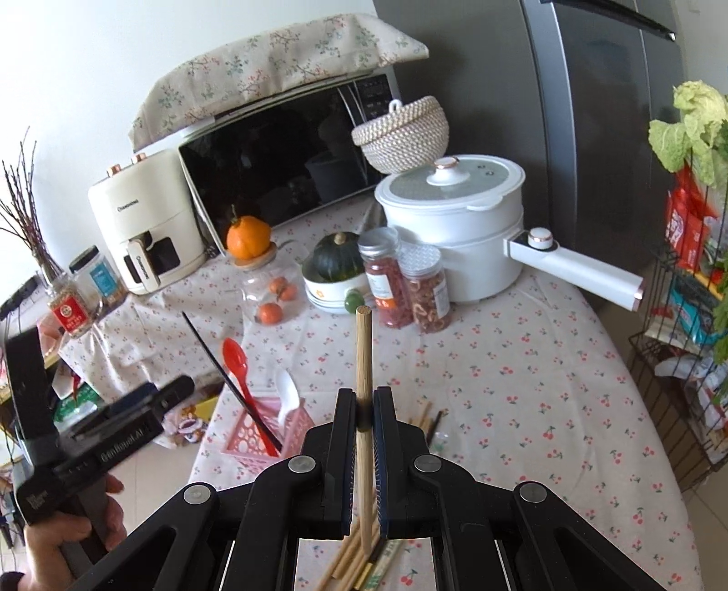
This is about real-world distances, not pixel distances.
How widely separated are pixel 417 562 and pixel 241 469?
0.253 m

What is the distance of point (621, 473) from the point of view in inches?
9.55

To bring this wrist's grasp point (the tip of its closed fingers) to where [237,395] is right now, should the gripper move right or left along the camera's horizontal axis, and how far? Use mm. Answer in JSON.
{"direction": "left", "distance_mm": 142}

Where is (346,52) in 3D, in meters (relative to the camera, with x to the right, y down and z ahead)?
(-0.039, -0.490, 0.515)

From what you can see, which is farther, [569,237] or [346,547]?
[569,237]

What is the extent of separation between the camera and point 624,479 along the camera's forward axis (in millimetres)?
235

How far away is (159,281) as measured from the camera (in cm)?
61.7

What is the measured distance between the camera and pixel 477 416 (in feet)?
1.215

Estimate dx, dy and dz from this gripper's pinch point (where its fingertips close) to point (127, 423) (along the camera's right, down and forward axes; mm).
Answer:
(-145, 35, 27)

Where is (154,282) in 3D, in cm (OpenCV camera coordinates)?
(-44.3, -4.7, 60.6)

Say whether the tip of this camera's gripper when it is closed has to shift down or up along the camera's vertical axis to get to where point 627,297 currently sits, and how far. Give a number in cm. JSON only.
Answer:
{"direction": "up", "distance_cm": 4.6}

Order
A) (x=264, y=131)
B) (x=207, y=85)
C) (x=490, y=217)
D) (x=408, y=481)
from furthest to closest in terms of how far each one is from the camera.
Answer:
(x=264, y=131)
(x=207, y=85)
(x=490, y=217)
(x=408, y=481)

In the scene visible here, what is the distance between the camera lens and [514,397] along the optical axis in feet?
1.225

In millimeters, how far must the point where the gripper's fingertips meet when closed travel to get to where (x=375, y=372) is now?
346

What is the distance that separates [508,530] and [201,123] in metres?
0.679

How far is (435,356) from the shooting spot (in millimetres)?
461

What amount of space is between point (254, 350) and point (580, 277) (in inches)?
20.67

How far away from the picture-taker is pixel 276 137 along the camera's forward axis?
22.97 inches

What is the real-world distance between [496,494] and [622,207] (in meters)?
0.882

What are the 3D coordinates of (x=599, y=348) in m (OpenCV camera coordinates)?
(0.320, 0.058, 0.379)

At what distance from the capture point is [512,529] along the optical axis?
6.1cm

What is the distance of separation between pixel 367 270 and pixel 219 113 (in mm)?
414

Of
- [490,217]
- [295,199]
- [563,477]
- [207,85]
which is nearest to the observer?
[563,477]

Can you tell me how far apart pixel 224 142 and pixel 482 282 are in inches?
20.66

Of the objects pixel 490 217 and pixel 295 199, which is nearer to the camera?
pixel 490 217

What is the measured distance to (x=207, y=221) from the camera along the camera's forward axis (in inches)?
23.89

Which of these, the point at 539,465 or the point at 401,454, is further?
the point at 539,465
